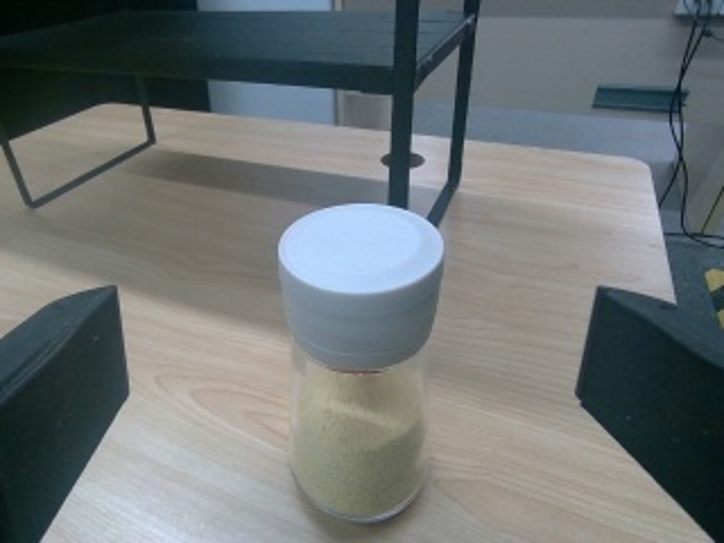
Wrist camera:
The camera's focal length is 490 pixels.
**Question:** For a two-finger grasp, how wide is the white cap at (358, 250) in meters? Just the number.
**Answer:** 0.070

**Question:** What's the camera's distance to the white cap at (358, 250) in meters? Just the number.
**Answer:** 0.232

